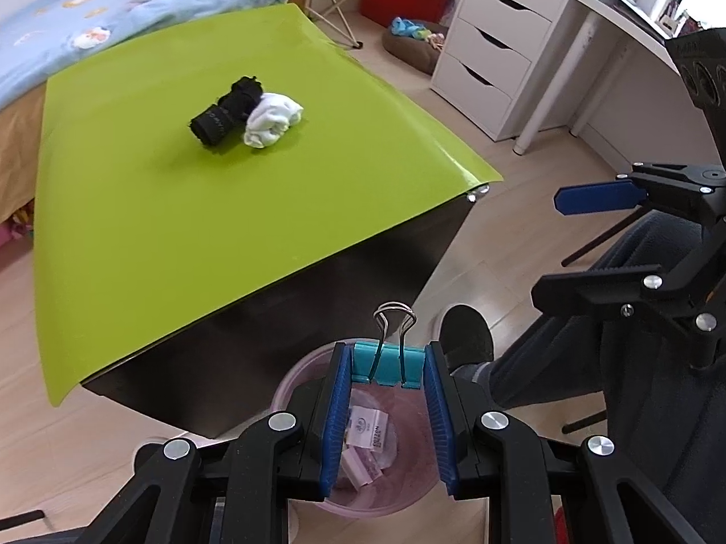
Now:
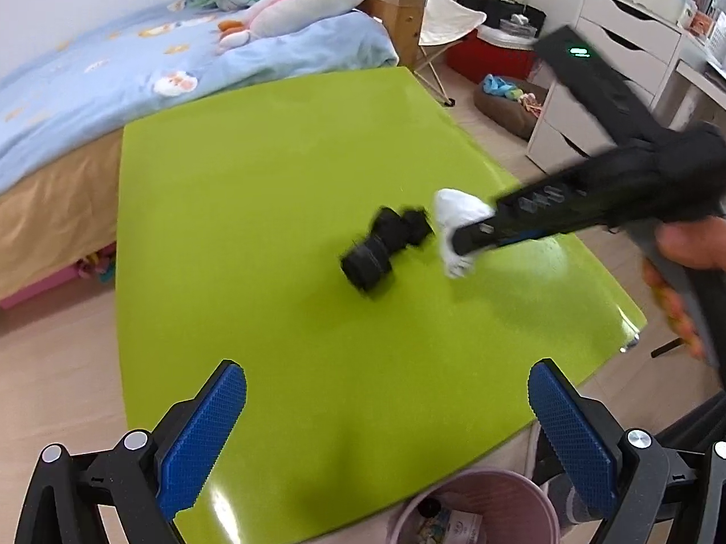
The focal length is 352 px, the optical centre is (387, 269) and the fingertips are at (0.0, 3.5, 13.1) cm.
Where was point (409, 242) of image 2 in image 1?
[247, 109]
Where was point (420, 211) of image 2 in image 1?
[252, 78]
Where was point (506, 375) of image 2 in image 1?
[339, 205]
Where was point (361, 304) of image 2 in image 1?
[211, 159]
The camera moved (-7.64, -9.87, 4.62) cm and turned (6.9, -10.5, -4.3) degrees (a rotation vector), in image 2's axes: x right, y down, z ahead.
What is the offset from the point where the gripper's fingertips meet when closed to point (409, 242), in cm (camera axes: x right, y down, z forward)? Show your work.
In image 1: (247, 109)
Lens distortion: too large to triangulate
Estimated depth ≈ 27.5 cm
Right of the camera = (x − centre x) × depth / focal length = (409 − 387) × 27.5 / 352 = 1.7 cm
Down from the camera = (y − centre y) × depth / focal length = (242 − 269) × 27.5 / 352 = -2.1 cm
From the fingertips = (right, down, depth) − fingertips = (1.7, -2.1, 27.5) − (0.0, 3.5, 13.1) = (1.7, -5.6, 14.4) cm
Would the fingertips close on that exact spot? no
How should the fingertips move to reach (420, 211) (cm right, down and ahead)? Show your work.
In image 1: (252, 78)
Lens distortion: too large to triangulate
Estimated depth ≈ 27.5 cm
Right of the camera = (x − centre x) × depth / focal length = (420 − 387) × 27.5 / 352 = 2.6 cm
Down from the camera = (y − centre y) × depth / focal length = (211 − 269) × 27.5 / 352 = -4.5 cm
From the fingertips = (right, down, depth) − fingertips = (2.6, -4.5, 27.5) − (0.0, 3.5, 13.1) = (2.6, -8.0, 14.4) cm
Would the fingertips close on that exact spot? no
